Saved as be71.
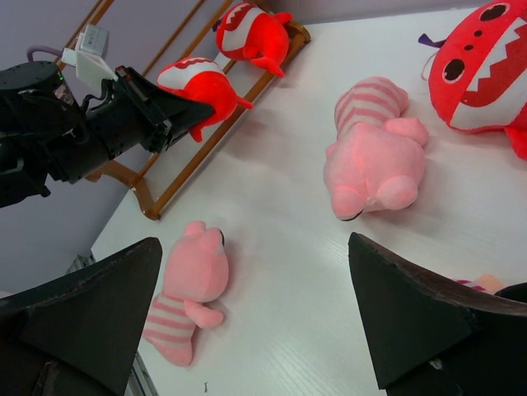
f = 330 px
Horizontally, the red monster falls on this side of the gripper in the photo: right
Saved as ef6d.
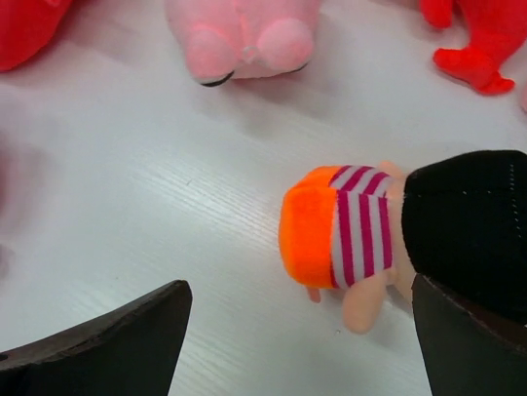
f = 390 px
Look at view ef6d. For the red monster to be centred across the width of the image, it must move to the left.
